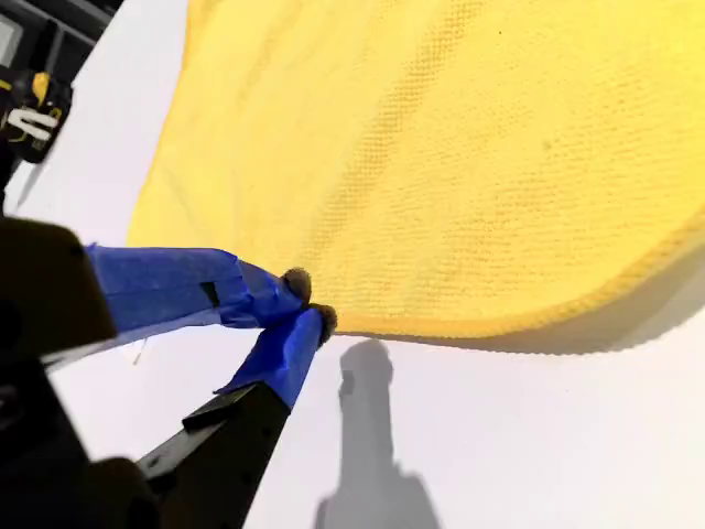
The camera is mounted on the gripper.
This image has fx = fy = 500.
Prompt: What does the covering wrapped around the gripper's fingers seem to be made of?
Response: It seems to be made of adhesive tape.

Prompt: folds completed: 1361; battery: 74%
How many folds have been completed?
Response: 1361 folds

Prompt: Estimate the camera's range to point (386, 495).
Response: About 13.7 cm from the camera.

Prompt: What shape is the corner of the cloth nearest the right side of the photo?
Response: It is a smoothly rounded curve.

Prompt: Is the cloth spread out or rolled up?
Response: Spread out

